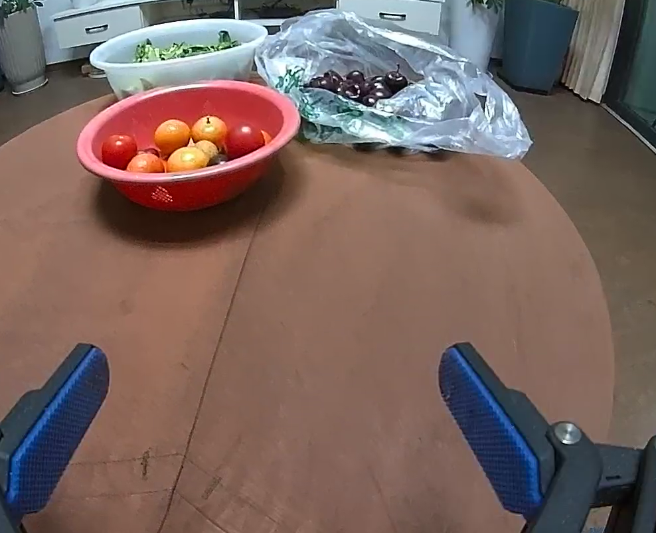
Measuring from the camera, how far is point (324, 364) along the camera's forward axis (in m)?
0.236

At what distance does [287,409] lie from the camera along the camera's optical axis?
0.214m

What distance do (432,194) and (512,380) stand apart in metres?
0.187

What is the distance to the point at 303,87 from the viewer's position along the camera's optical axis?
392 mm

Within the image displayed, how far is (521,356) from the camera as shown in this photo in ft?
0.809

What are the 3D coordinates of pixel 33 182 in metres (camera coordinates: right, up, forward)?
(-0.301, 0.081, 0.332)

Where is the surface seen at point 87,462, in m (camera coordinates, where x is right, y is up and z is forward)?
(-0.124, -0.110, 0.173)

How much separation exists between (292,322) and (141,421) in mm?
110

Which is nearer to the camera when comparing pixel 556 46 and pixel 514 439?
pixel 514 439

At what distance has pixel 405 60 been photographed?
0.424m

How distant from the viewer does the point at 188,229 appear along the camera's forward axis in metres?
0.304

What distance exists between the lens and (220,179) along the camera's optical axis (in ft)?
0.928

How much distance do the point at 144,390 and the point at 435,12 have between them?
7.009 feet

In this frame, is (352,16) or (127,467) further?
(352,16)

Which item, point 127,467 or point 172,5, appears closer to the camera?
point 127,467

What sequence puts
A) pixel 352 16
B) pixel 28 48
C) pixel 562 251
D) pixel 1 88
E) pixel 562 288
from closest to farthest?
pixel 562 288, pixel 562 251, pixel 352 16, pixel 28 48, pixel 1 88

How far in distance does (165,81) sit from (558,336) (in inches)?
17.60

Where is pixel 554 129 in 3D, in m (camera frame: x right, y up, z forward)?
(1.108, 0.618, 1.657)

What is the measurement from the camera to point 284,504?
17.5 cm

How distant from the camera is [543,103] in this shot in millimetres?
1865

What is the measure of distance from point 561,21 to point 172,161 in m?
2.244

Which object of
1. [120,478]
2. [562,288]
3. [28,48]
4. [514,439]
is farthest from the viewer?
[28,48]

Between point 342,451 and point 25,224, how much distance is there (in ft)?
1.059
